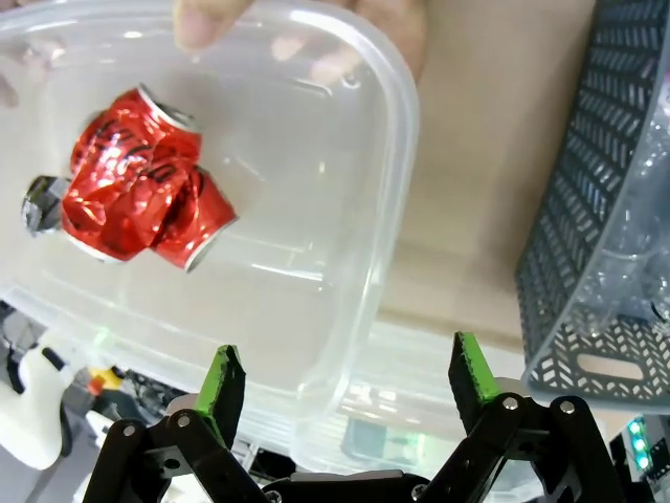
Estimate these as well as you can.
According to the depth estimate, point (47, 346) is 590 millimetres from the camera.
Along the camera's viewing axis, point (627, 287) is 302 millimetres out.
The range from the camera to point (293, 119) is 288 millimetres.
